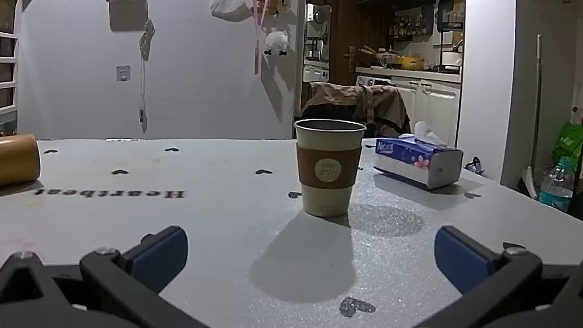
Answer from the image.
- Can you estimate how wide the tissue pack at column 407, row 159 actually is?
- 6.4 centimetres
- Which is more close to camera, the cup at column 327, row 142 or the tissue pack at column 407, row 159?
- the cup
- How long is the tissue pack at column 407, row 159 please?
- 14.4 centimetres
